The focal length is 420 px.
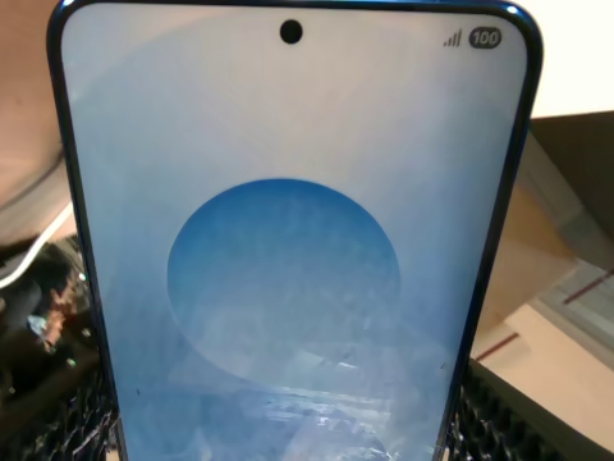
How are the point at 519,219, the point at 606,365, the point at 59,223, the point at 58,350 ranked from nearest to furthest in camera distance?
the point at 58,350, the point at 59,223, the point at 519,219, the point at 606,365

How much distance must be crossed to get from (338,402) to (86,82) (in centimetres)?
7.7

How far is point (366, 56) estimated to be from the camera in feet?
0.205

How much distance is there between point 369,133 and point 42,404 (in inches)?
2.74

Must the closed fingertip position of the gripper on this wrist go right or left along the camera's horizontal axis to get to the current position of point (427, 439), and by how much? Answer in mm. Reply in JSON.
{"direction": "right", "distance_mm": 33}

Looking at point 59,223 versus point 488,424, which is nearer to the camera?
point 488,424

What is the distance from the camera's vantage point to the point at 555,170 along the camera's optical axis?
99.0 cm

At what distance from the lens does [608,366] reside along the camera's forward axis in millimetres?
2465

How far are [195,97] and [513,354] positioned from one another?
3401mm

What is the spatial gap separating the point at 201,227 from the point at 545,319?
11.464 ft

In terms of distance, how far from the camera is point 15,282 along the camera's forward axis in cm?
55.0

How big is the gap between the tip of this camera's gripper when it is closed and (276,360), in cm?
1.3

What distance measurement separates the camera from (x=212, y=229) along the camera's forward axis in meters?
0.073

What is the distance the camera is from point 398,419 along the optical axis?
90 millimetres

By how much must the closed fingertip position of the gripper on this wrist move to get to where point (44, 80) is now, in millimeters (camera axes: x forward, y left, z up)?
(200, 188, 145)

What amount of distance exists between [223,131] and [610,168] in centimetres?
103.6

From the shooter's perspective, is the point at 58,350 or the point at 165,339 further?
the point at 58,350

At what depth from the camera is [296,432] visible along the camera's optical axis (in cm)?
9.2

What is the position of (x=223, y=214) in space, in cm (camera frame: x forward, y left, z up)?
(7.2, 1.5, 0.3)

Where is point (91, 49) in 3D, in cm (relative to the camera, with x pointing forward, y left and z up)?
(6.2, 3.3, 2.8)

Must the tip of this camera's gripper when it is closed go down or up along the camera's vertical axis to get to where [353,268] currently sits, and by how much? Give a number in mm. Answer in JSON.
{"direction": "up", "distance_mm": 27}

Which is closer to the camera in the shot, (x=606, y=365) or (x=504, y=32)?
(x=504, y=32)

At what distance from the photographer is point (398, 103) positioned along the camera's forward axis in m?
0.065

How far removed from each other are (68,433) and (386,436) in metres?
0.065

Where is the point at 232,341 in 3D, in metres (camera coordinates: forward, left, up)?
(0.082, 0.015, -0.022)

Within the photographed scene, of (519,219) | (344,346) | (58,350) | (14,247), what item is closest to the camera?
(344,346)

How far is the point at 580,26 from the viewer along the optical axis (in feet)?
1.559
